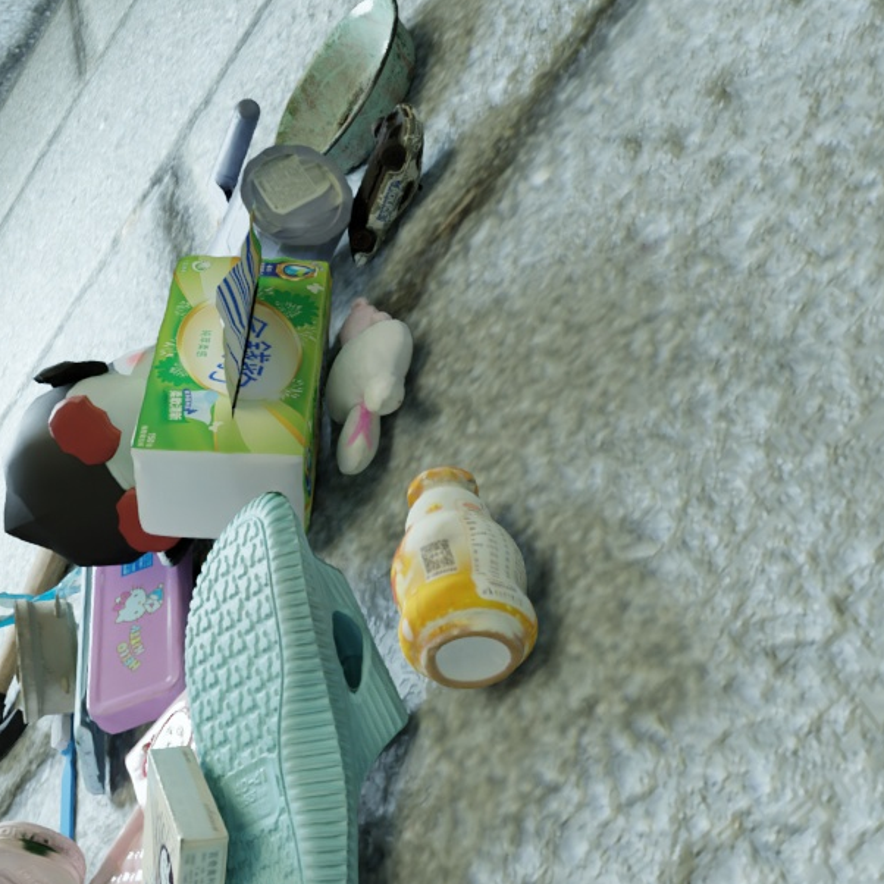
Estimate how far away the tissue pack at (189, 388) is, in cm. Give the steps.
Edge pixels: (233, 259), (204, 539)
Actual span ≈ 17.2 cm
Span in pixels = √((233 − 204)² + (539 − 259)²) = 281 px
Focal length ≈ 1350 px
Distance = focal length × actual span ÷ span in pixels = 1350 × 17.2 ÷ 281 = 82.6 cm
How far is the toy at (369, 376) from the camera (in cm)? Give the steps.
Edge pixels: (385, 311), (343, 474)
Actual span ≈ 10.1 cm
Span in pixels = √((385 − 343)² + (474 − 311)²) = 168 px
Distance = focal length × actual span ÷ span in pixels = 1350 × 10.1 ÷ 168 = 81.2 cm
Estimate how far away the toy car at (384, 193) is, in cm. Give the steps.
Edge pixels: (413, 108), (360, 264)
Actual span ≈ 11.2 cm
Span in pixels = √((413 − 360)² + (264 − 108)²) = 165 px
Distance = focal length × actual span ÷ span in pixels = 1350 × 11.2 ÷ 165 = 91.6 cm
